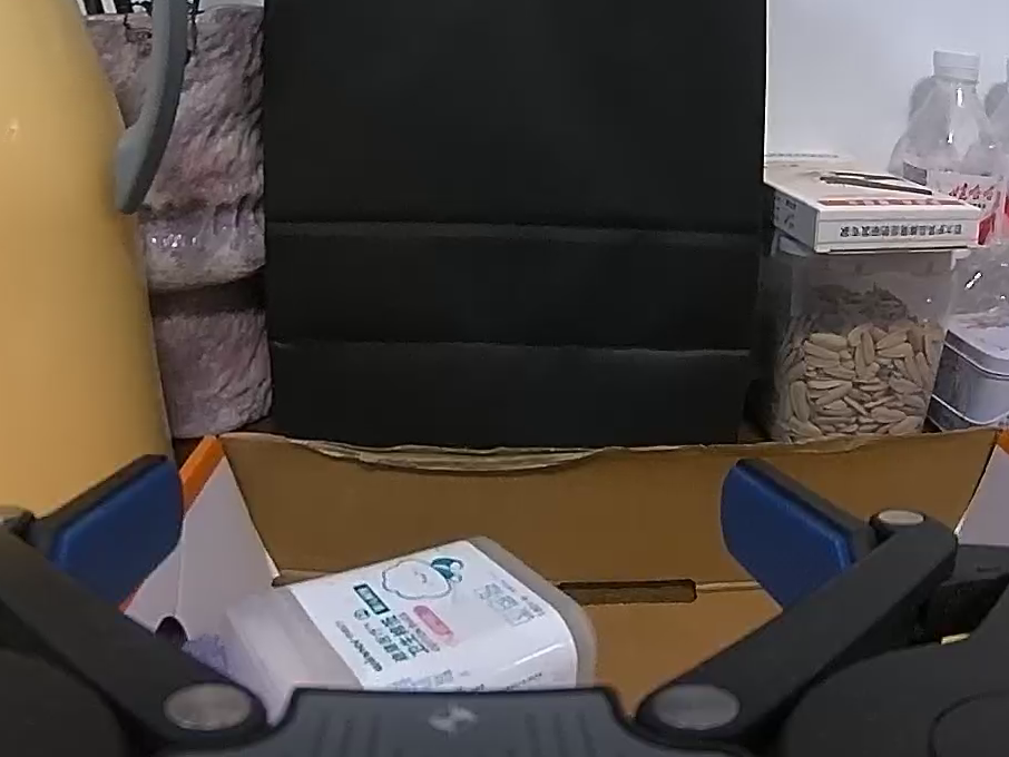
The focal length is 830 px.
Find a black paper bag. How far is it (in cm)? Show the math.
Position in the image: (511, 116)
Endpoints: (265, 85), (763, 85)
Apparent size = 763 - 265 = 498 px
Actual size: about 24.9 cm
Depth = focal length * actual size / apparent size = 830 * 24.9 / 498 = 41.5 cm
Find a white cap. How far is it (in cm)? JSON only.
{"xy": [951, 66], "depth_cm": 44.9}
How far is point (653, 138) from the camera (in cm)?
39.5
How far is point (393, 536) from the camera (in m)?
0.316
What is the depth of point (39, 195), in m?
0.275
